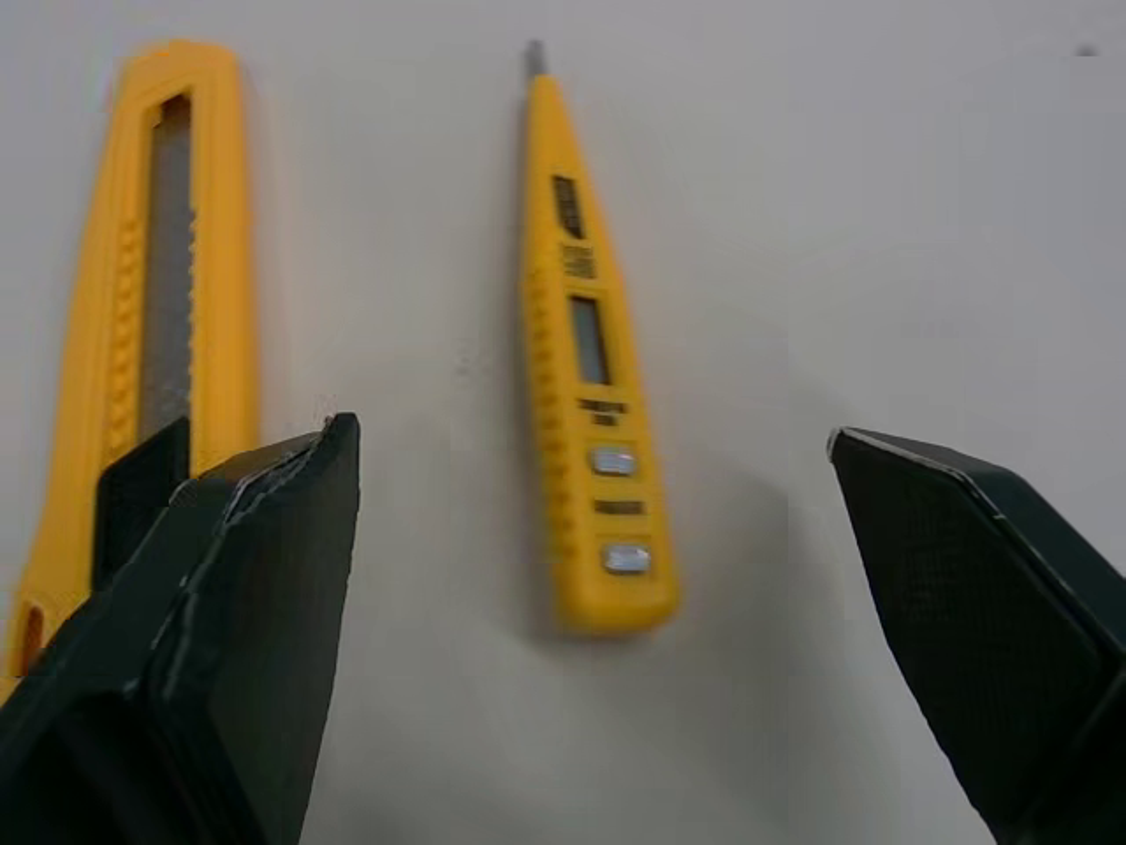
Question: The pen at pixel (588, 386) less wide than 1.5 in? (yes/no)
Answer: yes

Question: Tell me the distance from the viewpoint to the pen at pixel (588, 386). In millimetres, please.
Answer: approx. 112 mm

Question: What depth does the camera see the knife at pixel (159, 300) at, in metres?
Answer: approx. 0.127 m

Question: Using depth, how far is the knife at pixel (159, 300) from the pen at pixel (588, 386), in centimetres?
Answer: approx. 8.2 cm

